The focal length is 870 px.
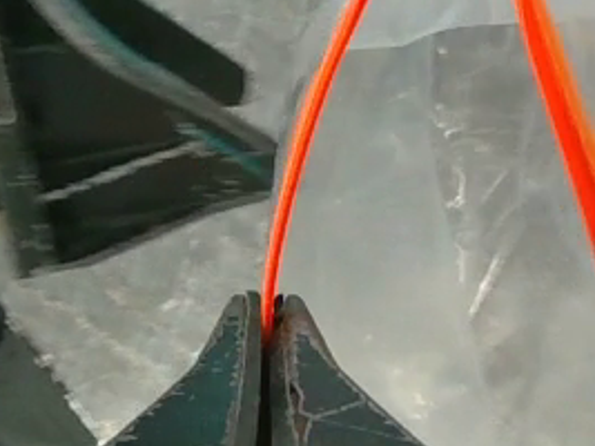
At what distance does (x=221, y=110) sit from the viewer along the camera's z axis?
0.799ft

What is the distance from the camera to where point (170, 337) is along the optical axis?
46.0 cm

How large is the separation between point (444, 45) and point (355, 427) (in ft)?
1.06

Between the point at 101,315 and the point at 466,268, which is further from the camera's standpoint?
the point at 101,315

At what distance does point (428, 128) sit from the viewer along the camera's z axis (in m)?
0.39

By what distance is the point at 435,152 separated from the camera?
1.269ft

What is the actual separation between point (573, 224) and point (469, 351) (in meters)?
0.07

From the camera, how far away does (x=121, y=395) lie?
0.47 metres

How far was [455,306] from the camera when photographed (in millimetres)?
374

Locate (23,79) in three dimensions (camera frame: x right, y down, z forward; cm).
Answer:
(-6.8, -3.6, 21.3)

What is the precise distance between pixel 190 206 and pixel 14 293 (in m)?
0.32

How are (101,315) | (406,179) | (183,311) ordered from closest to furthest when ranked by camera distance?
(406,179) < (183,311) < (101,315)

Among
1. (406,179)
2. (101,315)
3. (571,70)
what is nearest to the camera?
(571,70)

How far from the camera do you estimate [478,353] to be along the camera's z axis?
0.37 metres

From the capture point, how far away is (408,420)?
38.0 cm

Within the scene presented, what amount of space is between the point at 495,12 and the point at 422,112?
0.176 feet

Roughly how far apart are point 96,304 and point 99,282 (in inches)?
0.50

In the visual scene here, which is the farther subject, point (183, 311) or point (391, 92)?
point (183, 311)

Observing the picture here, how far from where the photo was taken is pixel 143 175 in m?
0.24

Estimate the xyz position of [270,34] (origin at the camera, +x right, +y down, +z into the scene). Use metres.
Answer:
(-0.014, -0.097, 0.445)

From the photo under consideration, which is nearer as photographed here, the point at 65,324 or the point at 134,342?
the point at 134,342

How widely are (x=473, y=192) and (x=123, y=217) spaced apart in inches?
7.15

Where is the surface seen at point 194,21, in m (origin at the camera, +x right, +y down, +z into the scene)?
(-0.056, -0.111, 0.474)
